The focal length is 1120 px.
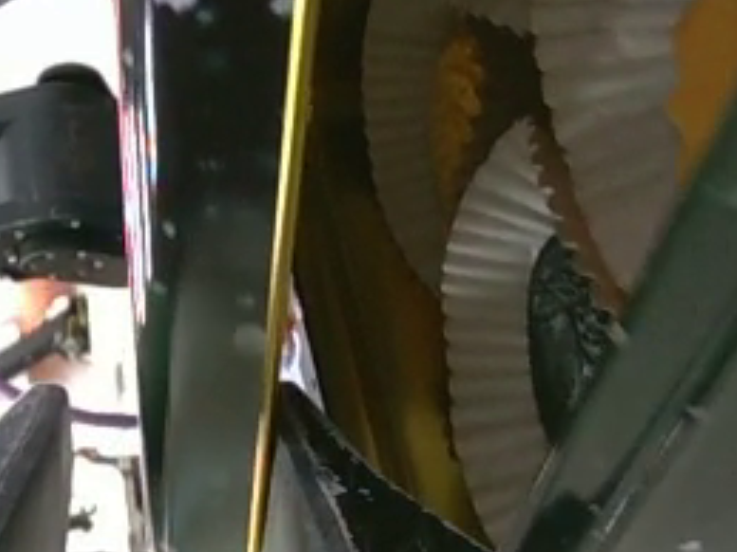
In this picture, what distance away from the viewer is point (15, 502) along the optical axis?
9.5cm

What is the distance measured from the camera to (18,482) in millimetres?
100

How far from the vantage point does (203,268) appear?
0.367 feet

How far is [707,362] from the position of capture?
0.464 ft

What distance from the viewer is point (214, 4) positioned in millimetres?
95

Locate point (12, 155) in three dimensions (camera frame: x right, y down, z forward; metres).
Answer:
(-0.157, -0.054, 0.476)

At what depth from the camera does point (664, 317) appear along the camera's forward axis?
0.445 ft

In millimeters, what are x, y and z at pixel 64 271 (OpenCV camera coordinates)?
(-136, -2, 486)

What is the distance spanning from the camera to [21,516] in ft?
0.313

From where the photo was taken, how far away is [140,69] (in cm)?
9.9

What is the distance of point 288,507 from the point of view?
11.5 centimetres
